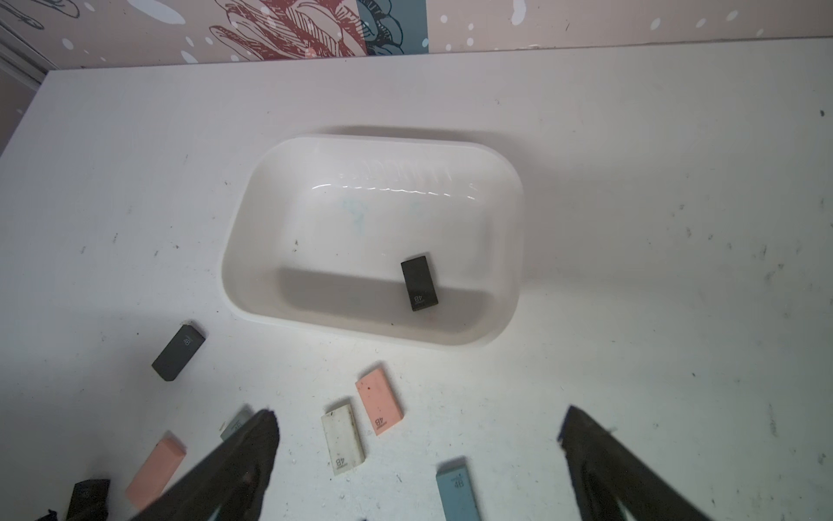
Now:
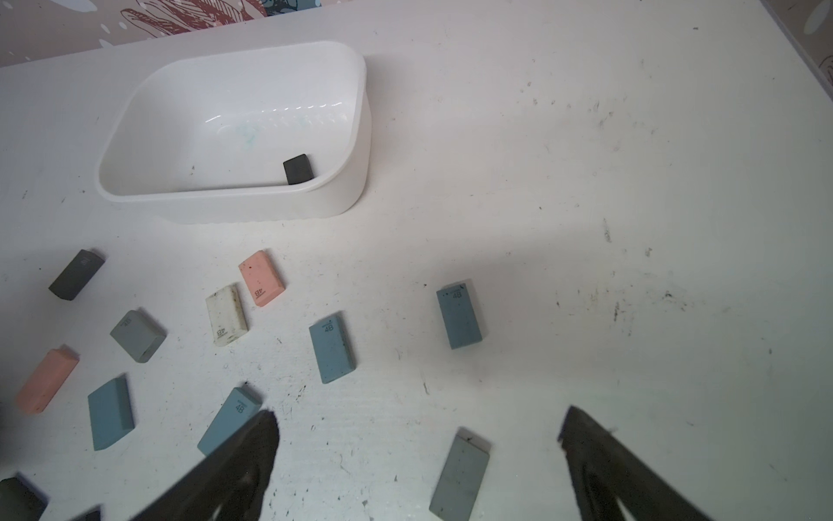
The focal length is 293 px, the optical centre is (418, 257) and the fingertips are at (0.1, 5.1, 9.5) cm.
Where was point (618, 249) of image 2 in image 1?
[785, 448]
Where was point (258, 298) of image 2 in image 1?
[379, 428]
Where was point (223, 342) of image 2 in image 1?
[341, 471]
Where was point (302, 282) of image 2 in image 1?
[421, 412]
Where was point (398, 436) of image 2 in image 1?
out of view
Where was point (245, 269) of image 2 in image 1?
[363, 390]
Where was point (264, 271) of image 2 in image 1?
[385, 396]
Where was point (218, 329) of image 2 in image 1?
[337, 458]
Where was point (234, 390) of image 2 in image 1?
out of view
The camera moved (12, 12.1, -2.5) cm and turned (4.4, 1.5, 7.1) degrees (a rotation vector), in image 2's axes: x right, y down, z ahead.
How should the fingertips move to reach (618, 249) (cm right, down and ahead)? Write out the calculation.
Match in image 1: (785, 448)
Lens distortion: small
With the camera's turn undone = (785, 448) rotated by (-4.4, -1.5, -7.1) degrees = (805, 426)
Parallax in x = 805 - 618 = 187 px
Pixels from centre = 805 - 418 = 387 px
Depth = (focal length * move right - pixels from centre * move ahead) / parallax = (293 * 12 - 387 * (-2.5)) / 187 = (3516 - (-967.5)) / 187 = 4483.5 / 187 = 24.0 cm
Right of the camera = (x - centre x) * depth / focal length = (618 - 418) * 24.0 / 293 = 16.4 cm
Down from the camera = (y - centre y) * depth / focal length = (249 - 257) * 24.0 / 293 = -0.7 cm
Offset = (right, down, depth) - fingertips = (16.4, -0.7, 24.0) - (0.1, 5.1, 9.5) = (16.3, -5.8, 14.5) cm
Would closing now pinch that exact spot? no
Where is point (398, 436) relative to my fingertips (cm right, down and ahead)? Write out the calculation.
Match in image 1: out of view, so can't triangulate
Depth ~ 21.4 cm
Right of the camera ~ -1.4 cm
Down from the camera ~ 12.2 cm
Offset = (right, down, depth) - fingertips = (-1.4, 12.2, 21.4) - (0.1, 5.1, 9.5) = (-1.5, 7.1, 11.9) cm
Would closing now pinch that exact spot? no
